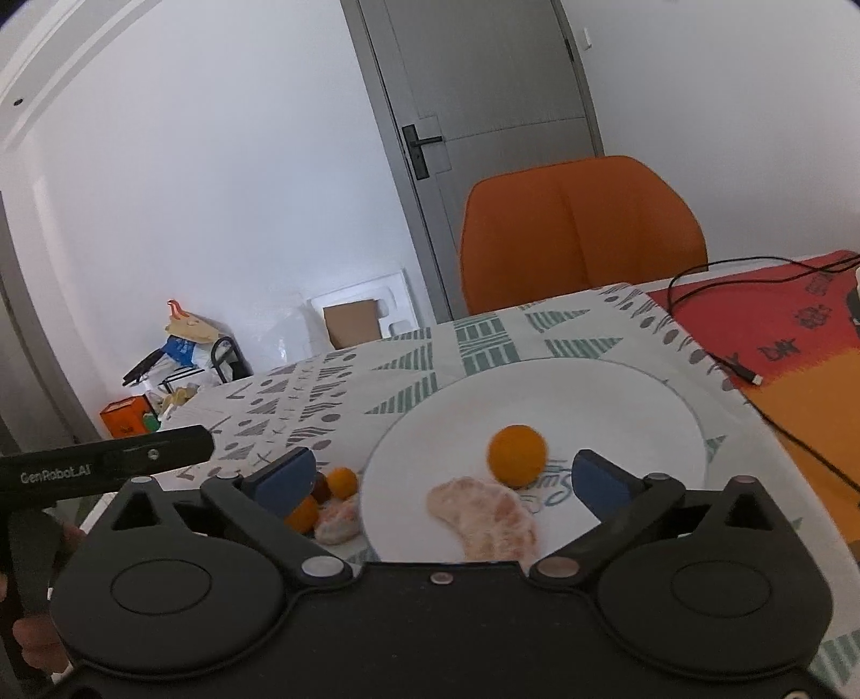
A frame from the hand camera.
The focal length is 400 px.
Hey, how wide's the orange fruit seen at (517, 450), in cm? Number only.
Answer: 3.8
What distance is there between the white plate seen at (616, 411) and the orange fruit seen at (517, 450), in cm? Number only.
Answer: 7.6
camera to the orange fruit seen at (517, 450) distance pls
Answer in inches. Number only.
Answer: 9.4
